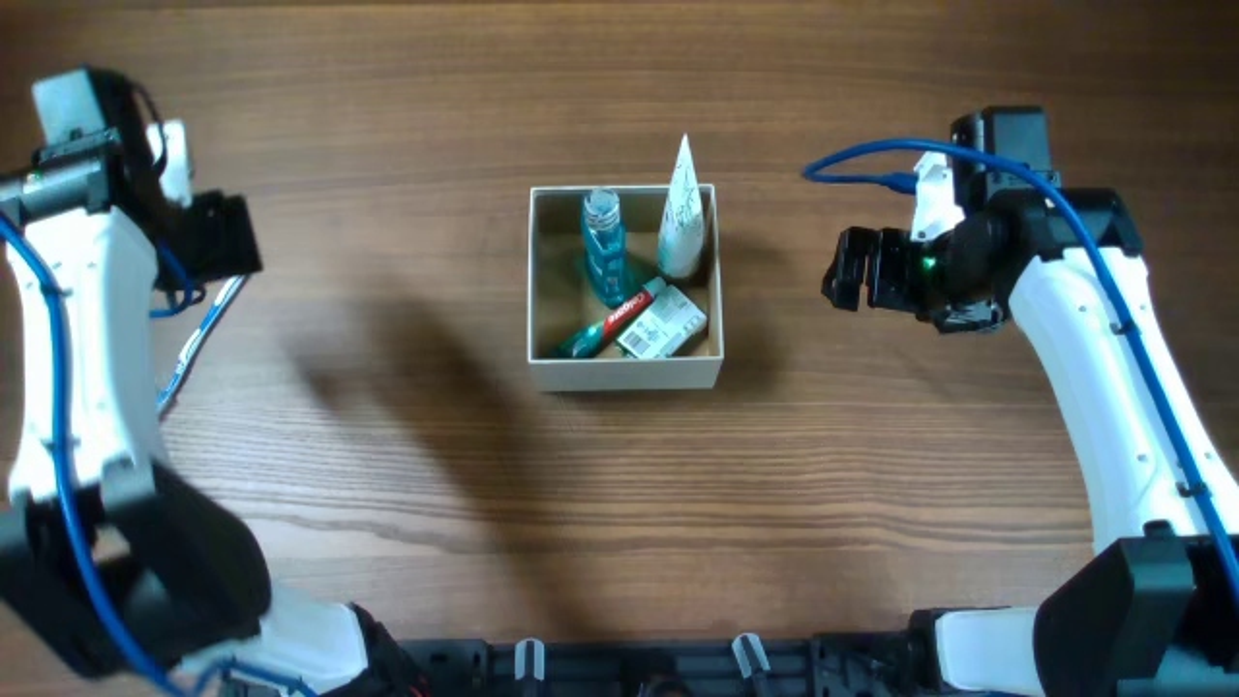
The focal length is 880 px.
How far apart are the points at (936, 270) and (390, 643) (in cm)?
52.3
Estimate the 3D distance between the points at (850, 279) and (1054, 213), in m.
0.202
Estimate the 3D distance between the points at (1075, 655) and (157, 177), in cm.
61.2
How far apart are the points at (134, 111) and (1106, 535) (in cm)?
66.2
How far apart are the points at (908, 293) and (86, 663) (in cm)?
59.5
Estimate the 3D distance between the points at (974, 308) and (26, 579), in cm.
65.4
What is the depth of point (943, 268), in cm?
66.0
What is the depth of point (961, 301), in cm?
66.0
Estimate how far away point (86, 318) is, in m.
0.465
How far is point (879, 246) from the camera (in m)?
0.701
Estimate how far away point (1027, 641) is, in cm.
54.1
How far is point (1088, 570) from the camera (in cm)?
43.5
